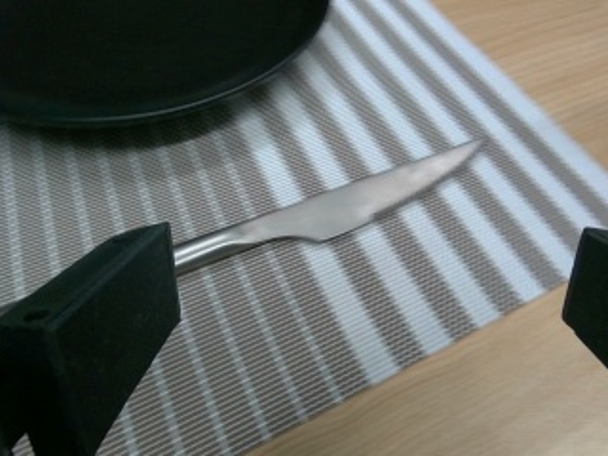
est. distance the spot at pixel (143,152) to the knife at (339,209) ... 4 inches
est. distance the spot at pixel (18,221) to the spot at pixel (396,310) ... 6 inches
est. distance the spot at pixel (451,411) to the spot at pixel (327,23) ... 9 inches
est. distance the spot at pixel (149,386) to the spot at pixel (299,299) ... 2 inches
the knife at (339,209) camera depth ... 7 inches
depth excess of the spot at pixel (327,23) over the spot at pixel (143,152) ... 2 inches
